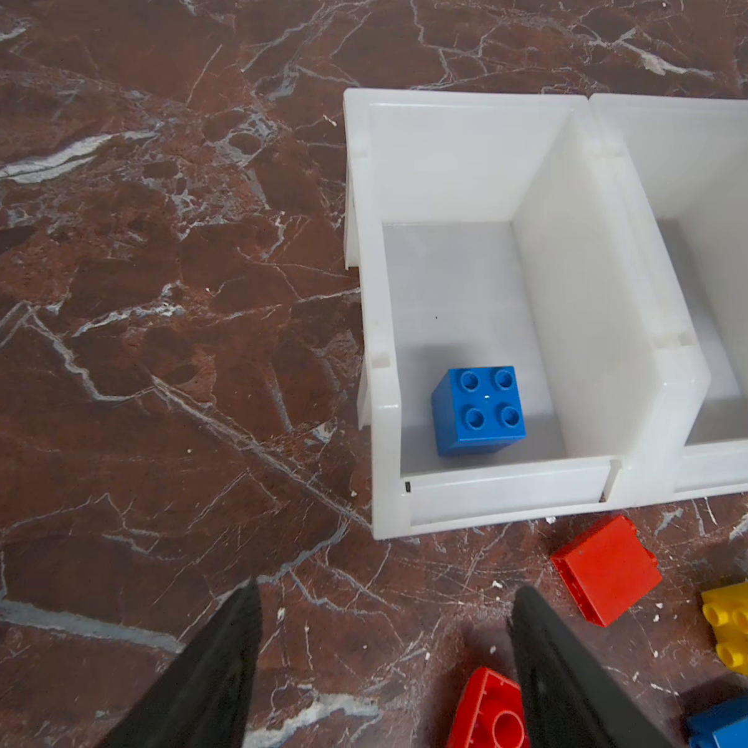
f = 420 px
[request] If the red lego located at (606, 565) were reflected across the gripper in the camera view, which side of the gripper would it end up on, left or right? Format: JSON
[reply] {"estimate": "left"}
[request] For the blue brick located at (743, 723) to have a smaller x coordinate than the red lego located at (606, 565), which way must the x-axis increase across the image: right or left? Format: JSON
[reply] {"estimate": "left"}
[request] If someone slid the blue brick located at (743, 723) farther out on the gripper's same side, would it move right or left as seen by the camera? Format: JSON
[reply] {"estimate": "right"}
